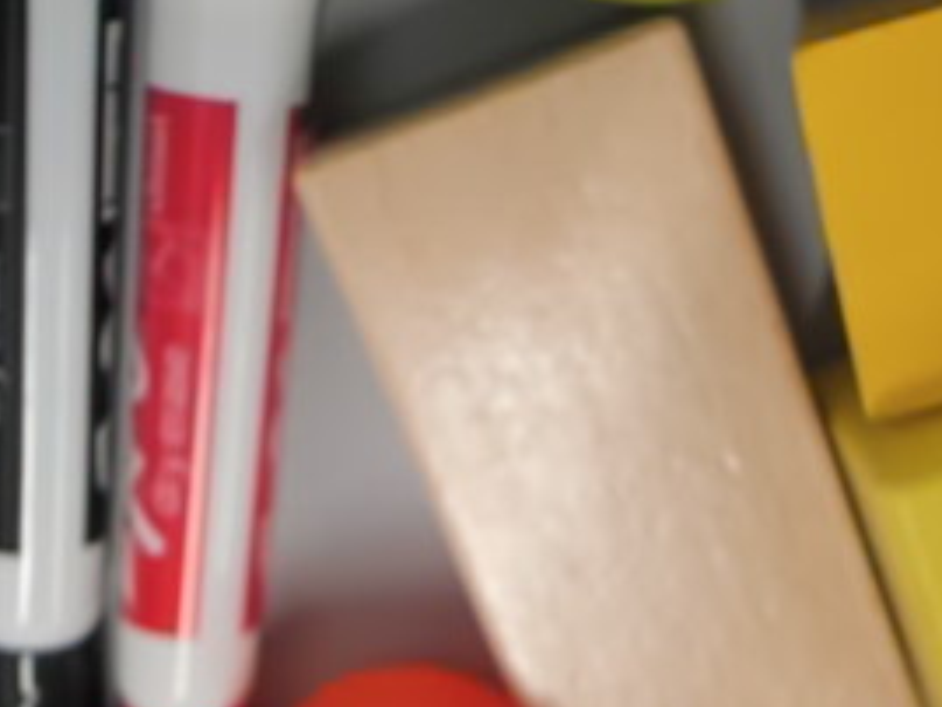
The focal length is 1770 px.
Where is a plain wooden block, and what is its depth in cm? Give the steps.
Location: (541, 250)
Endpoints: (442, 512), (801, 374)
Size in the image = sqrt((801 - 442)^2 + (512 - 374)^2) = 385 px
Real size ≈ 4.3 cm
Depth = focal length * real size / size in the image = 1770 * 4.3 / 385 = 19.8 cm
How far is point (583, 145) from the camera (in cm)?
18.9
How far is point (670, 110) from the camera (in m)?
0.19
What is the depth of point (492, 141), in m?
0.19
